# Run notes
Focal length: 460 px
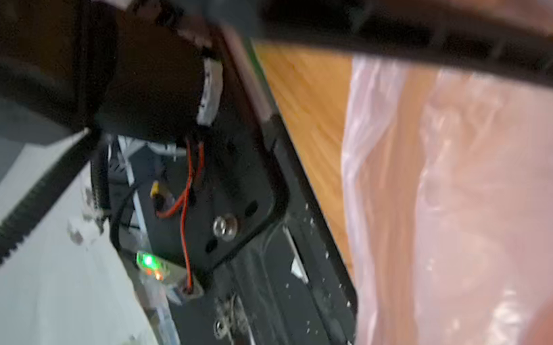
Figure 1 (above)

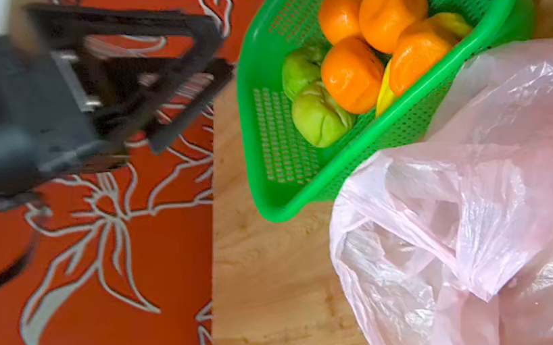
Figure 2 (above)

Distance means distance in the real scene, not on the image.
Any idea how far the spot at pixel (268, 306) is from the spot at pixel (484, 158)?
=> Approximately 49.1 cm.
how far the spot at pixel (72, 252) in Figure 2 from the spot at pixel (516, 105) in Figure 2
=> 70.2 cm
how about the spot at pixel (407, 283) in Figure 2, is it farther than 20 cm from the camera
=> Yes
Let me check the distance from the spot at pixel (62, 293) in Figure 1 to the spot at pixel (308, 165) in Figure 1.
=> I'd say 23.9 cm.
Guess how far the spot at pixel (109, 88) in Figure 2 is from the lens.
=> Around 25.5 cm.
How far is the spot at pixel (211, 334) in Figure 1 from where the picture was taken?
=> Around 26.9 cm.
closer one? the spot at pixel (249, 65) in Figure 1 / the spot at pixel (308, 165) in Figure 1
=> It looks like the spot at pixel (308, 165) in Figure 1 is nearer.
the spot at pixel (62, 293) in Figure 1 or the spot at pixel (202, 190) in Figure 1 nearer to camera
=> Going with the spot at pixel (202, 190) in Figure 1.
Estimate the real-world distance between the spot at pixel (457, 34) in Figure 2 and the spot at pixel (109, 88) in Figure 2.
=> It comes to 29.6 cm.
